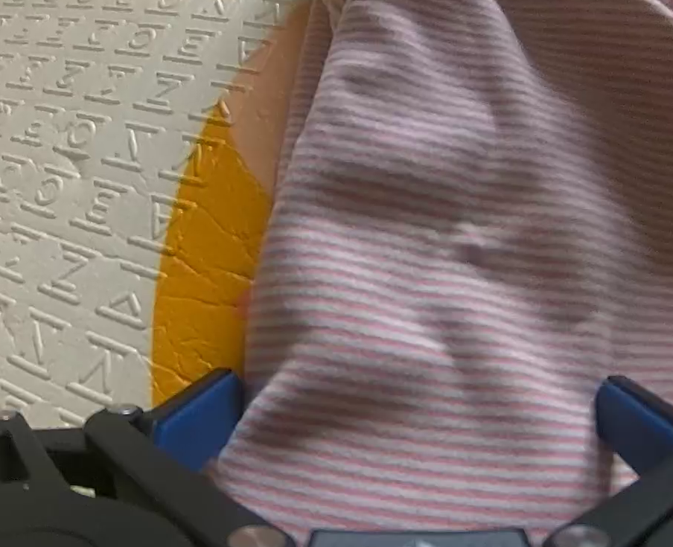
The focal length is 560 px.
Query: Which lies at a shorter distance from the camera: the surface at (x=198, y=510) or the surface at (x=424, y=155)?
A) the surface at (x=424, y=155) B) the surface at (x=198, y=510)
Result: B) the surface at (x=198, y=510)
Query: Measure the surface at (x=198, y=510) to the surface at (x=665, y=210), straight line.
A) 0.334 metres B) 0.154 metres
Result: B) 0.154 metres
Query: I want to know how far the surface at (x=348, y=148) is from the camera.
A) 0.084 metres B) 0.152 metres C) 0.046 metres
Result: B) 0.152 metres
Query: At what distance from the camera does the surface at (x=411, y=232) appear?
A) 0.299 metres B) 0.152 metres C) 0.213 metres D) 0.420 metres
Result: B) 0.152 metres
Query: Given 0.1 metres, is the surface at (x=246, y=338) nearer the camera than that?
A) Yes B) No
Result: B) No
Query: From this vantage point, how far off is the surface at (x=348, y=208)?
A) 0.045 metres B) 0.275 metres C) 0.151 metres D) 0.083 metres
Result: C) 0.151 metres
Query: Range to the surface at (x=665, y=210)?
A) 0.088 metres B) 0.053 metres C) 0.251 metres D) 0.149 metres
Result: D) 0.149 metres
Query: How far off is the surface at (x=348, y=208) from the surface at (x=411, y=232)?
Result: 0.019 metres
